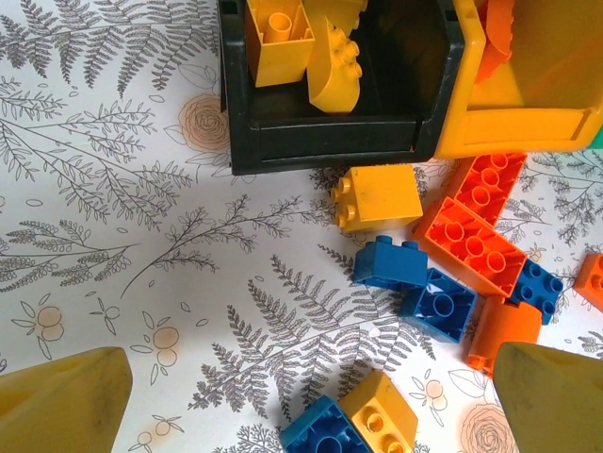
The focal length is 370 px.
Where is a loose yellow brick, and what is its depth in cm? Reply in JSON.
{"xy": [377, 196], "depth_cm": 20.4}
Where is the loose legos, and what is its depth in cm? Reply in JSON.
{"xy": [471, 241], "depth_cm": 22.5}
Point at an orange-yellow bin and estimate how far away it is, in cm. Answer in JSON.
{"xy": [528, 127], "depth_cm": 22.7}
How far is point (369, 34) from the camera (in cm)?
25.6
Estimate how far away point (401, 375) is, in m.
0.213
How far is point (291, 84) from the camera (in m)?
0.243
